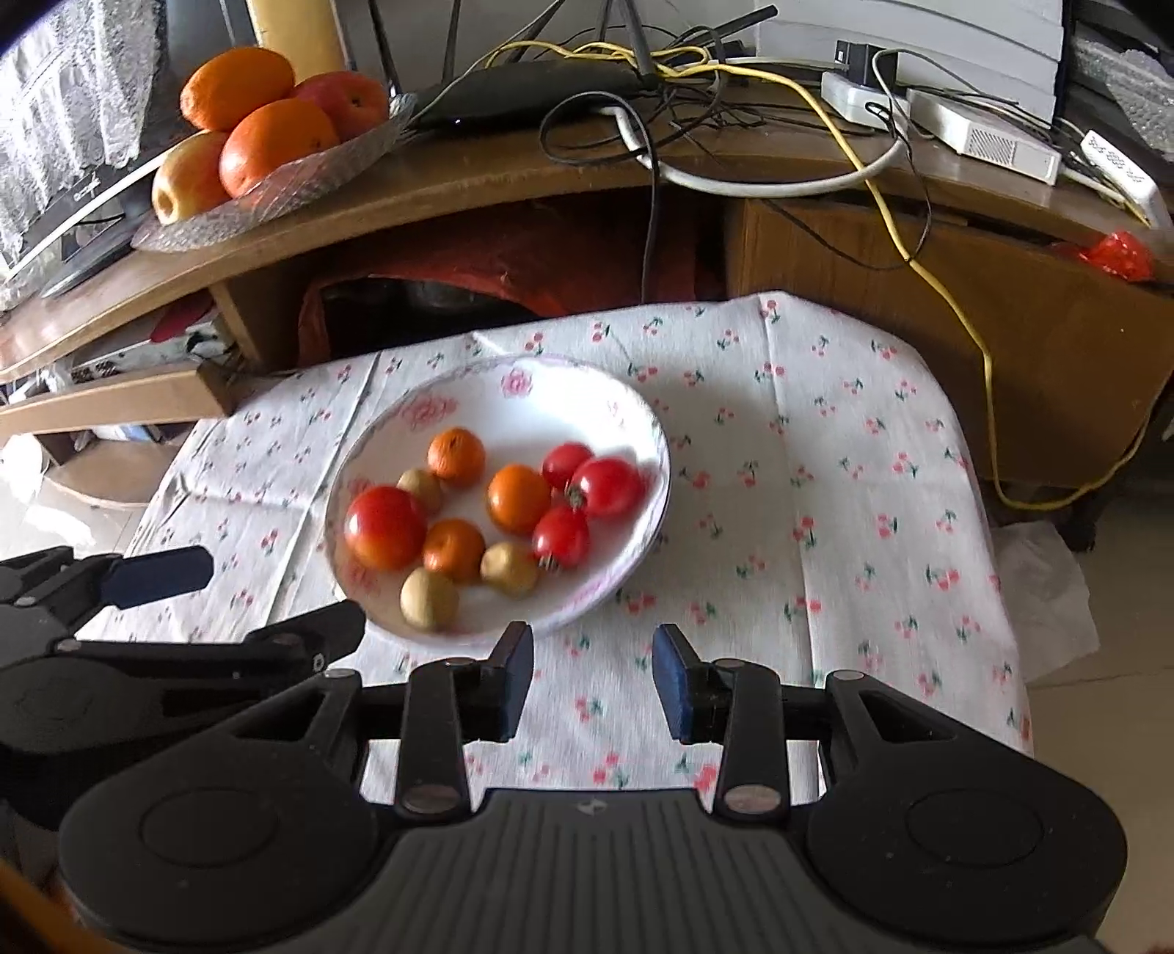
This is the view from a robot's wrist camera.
Judging by the image, how wide do you think the small red tomato at [560, 534] is (cm)? Answer in a sentence.

For the small red tomato at [560, 534], the width is 2.7 cm.

Of the two, the white flowered bowl and the red cherry tomato at [605, 488], which is closest to the camera? Answer in a sentence.

Of the white flowered bowl and the red cherry tomato at [605, 488], the one in front from the camera's view is the red cherry tomato.

Not the length, the width: how wide is the red cherry tomato at [605, 488] (cm)? Answer in a sentence.

The red cherry tomato at [605, 488] has a width of 3.5 cm.

From where this photo was taken, how far away is the small red tomato at [560, 534] (cm)? Answer in a sentence.

The small red tomato at [560, 534] has a depth from the camera of 24.7 cm.

